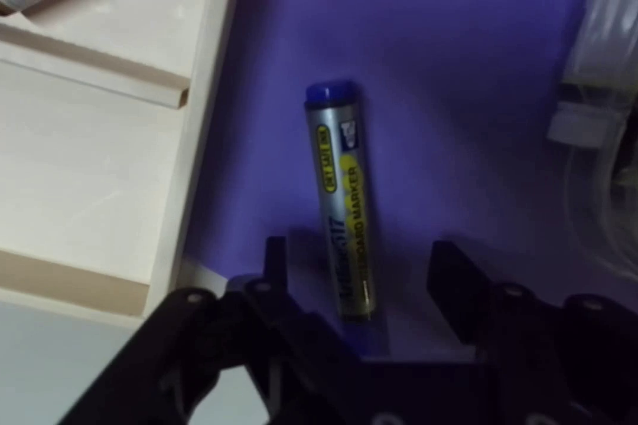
<question>Compute the real length of the marker.</question>
<answer>0.092 meters.</answer>
<question>How wide do my fingers need to spread to hold the marker?</question>
<answer>0.018 meters.</answer>
<question>Guess how far the marker is from the lens.</question>
<answer>0.155 meters.</answer>
